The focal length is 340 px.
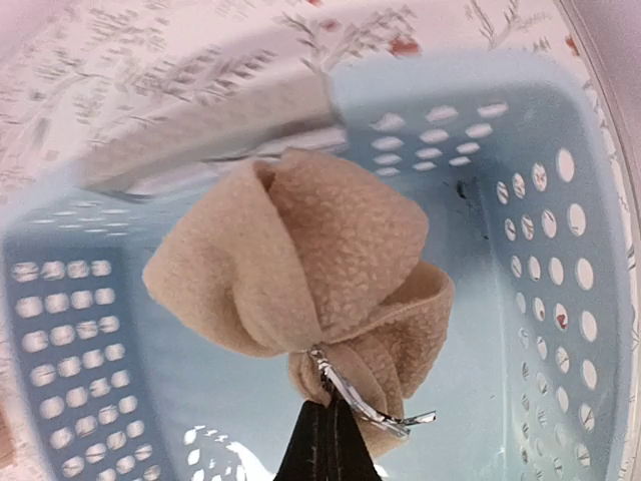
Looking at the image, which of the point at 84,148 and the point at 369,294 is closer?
the point at 369,294

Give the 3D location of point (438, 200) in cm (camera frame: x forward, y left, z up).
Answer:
(14.6, -5.2, 1.7)

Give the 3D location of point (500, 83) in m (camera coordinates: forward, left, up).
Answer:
(0.068, -0.042, 0.037)

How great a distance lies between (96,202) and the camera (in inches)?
4.02

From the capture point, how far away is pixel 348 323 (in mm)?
77

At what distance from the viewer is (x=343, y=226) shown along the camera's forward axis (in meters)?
0.076

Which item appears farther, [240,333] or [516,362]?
[516,362]

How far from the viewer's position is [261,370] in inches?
6.16

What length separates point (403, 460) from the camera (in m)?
0.144

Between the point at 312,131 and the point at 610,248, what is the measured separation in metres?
0.086

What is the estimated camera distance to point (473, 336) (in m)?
0.142

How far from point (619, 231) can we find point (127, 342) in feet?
0.697

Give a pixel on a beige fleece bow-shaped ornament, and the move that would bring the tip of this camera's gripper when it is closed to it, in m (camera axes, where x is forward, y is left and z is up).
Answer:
(300, 271), offset (-0.021, 0.006, 0.045)

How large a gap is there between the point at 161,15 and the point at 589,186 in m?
0.250

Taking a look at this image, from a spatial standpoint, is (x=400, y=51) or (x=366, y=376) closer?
(x=366, y=376)

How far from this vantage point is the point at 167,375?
166 mm

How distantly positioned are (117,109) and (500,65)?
211mm

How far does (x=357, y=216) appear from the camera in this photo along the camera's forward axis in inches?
3.01
